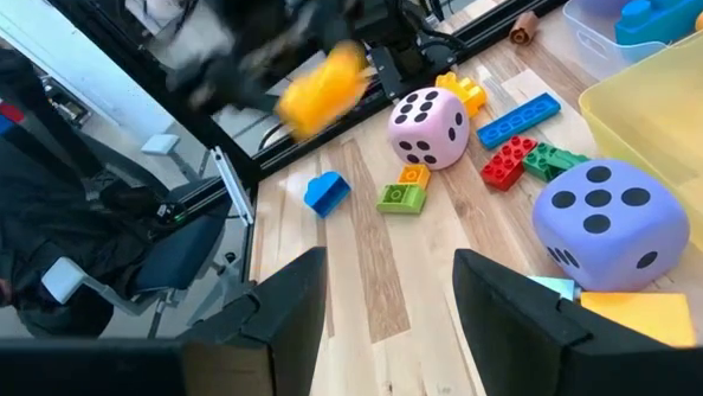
(1) Which one is closer to the lens, the surface at 548,90 or the surface at 148,247, in this image? Answer in a sentence.
Solution: Between the surface at 548,90 and the surface at 148,247, the one that comes first in depth is the surface at 548,90.
(2) Given the surface at 456,385 and the surface at 284,159, return the one farther from the camera. Answer in a sentence.
Solution: Of the two, the surface at 456,385 and the surface at 284,159, the farther is the surface at 284,159.
(3) Give me the depth of the surface at 79,59. Answer in a sentence.
Solution: The surface at 79,59 appears at a camera distance of 3412 millimeters.
(4) Taking depth into account, what's the distance between the surface at 456,385 and the surface at 111,244? Answer in a sentence.
Solution: The real-world distance between the surface at 456,385 and the surface at 111,244 is approximately 1463 millimeters.
(5) Which of the surface at 507,140 and the surface at 111,244 is at the front, depth-wise? Answer in a sentence.
Solution: Of the surface at 507,140 and the surface at 111,244, nearest the camera position is the surface at 507,140.
(6) If you measured straight from the surface at 148,247 to the surface at 284,159 with a ruler, what would you get? Answer in a sentence.
Solution: In the real scene, the surface at 148,247 and the surface at 284,159 are separated by 1042 millimeters, point to point.
